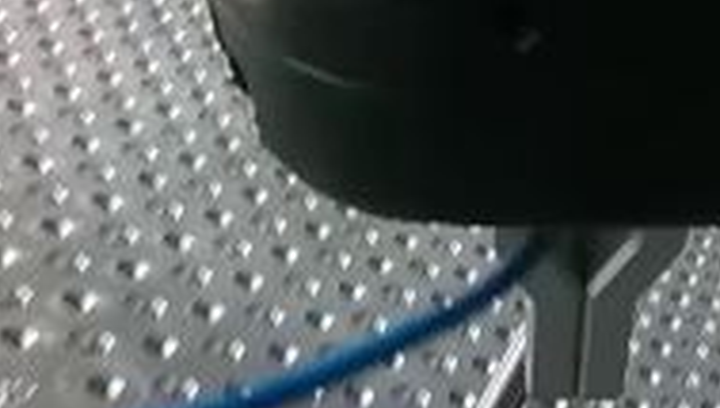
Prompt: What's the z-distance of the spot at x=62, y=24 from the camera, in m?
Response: 0.378 metres or so.

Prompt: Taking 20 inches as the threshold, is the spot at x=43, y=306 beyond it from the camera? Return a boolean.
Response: false

